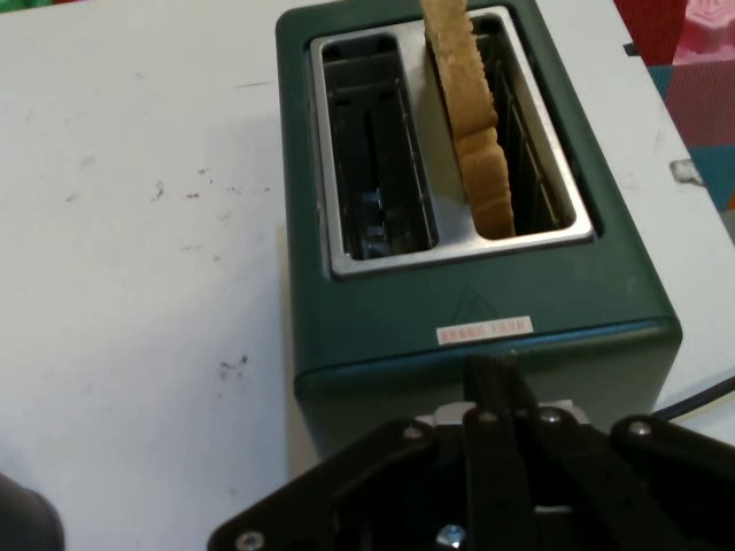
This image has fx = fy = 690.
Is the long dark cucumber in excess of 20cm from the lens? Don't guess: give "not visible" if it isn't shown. not visible
